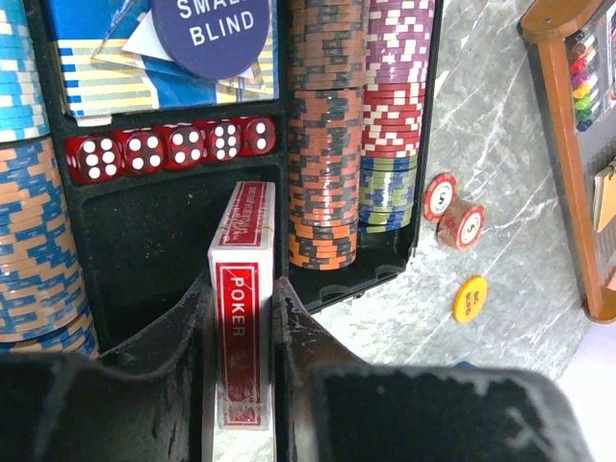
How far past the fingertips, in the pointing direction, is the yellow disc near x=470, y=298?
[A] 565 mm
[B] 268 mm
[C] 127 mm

[C]

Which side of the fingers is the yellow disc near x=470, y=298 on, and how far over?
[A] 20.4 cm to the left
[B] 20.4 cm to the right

[B]

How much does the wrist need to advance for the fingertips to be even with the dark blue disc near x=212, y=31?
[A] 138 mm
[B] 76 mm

[B]

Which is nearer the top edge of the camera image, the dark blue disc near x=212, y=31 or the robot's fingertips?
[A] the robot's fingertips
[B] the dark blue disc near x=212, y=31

[B]

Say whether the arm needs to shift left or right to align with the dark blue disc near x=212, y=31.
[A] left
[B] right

[A]

